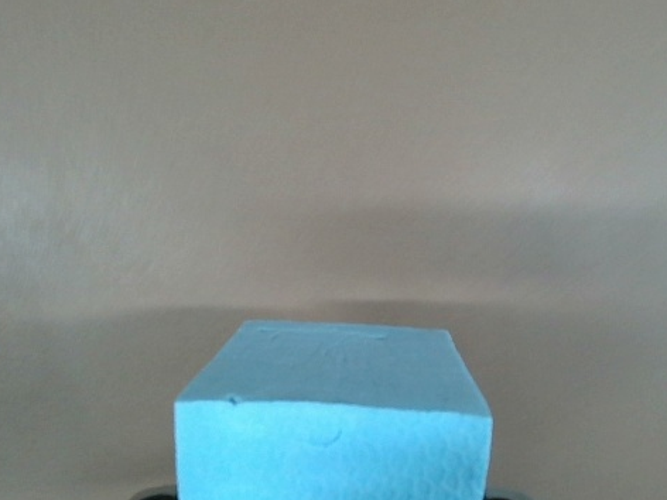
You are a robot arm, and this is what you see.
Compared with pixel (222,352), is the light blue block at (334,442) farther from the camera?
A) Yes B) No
B
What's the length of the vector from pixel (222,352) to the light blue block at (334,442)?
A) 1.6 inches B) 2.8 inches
A
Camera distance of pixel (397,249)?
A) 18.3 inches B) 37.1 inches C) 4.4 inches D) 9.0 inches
D
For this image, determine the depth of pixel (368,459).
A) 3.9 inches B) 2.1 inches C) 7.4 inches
A
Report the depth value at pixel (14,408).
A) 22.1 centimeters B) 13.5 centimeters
A
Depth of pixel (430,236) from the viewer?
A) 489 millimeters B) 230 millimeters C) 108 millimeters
B
